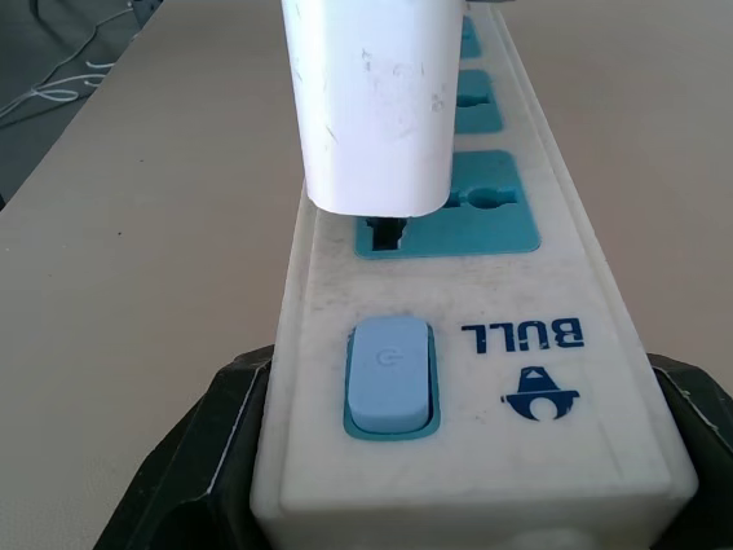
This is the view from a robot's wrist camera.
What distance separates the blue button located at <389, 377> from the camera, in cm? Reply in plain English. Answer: The depth of the blue button located at <389, 377> is 6.8 centimeters.
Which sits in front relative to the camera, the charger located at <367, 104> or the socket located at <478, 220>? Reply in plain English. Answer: Of the charger located at <367, 104> and the socket located at <478, 220>, nearest the camera position is the charger.
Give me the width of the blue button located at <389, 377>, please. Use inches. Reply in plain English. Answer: To fit around the blue button located at <389, 377>, the fingers should spread 0.5 inches.
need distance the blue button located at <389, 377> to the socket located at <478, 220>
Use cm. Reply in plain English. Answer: In the real scene, the blue button located at <389, 377> and the socket located at <478, 220> are separated by 3.8 centimeters, point to point.
